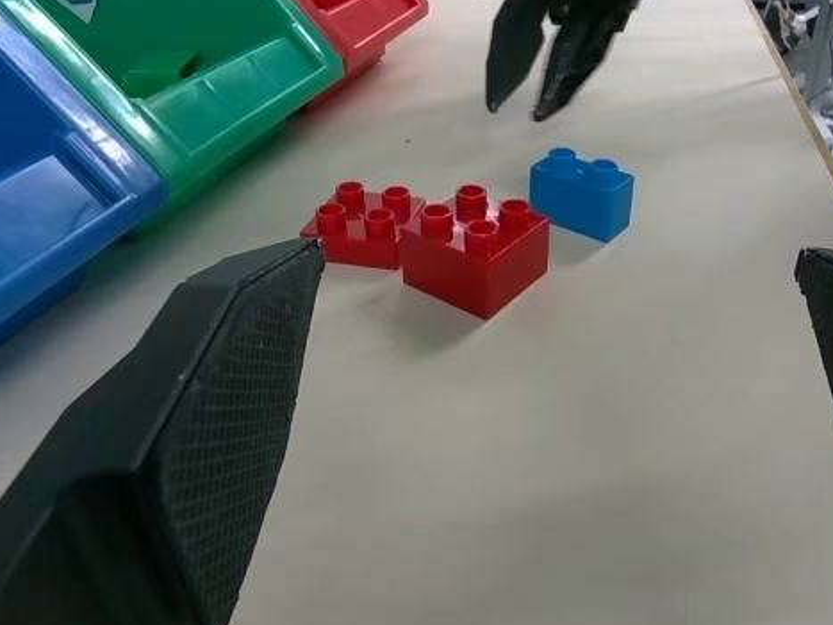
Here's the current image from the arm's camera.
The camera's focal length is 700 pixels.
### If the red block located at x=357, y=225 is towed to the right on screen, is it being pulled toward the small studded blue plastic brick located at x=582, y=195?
yes

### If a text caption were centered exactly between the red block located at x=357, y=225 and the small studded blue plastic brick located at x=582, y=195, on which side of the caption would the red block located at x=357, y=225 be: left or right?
left

